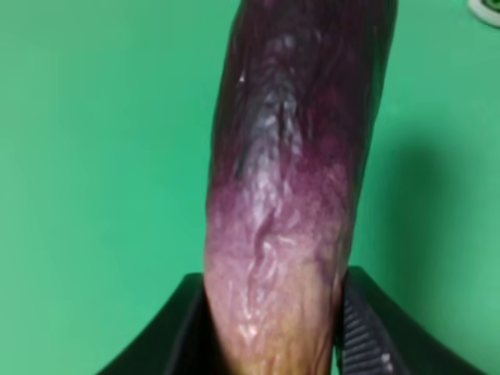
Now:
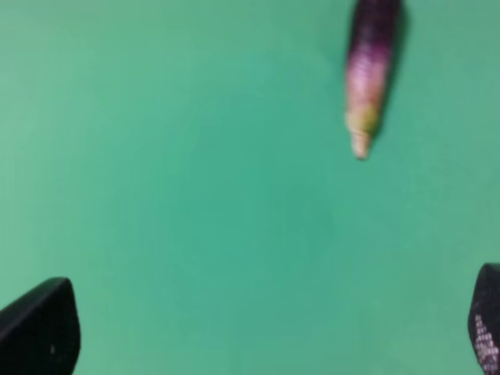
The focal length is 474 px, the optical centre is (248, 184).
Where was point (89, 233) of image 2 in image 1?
out of view
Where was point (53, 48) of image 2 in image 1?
out of view
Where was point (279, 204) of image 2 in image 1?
out of view
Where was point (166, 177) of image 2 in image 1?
out of view
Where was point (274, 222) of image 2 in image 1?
out of view
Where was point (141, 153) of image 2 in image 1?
out of view
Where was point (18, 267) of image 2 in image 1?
out of view
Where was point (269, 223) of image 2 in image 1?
out of view
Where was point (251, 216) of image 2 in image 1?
out of view
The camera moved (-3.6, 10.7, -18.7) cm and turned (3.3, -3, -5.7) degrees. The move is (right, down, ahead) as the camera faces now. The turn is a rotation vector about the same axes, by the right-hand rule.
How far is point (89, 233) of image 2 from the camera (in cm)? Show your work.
Same point in image 1: out of view, so can't triangulate
Depth ≈ 35.5 cm
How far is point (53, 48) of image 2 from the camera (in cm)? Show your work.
Same point in image 1: out of view, so can't triangulate
Depth ≈ 43.6 cm
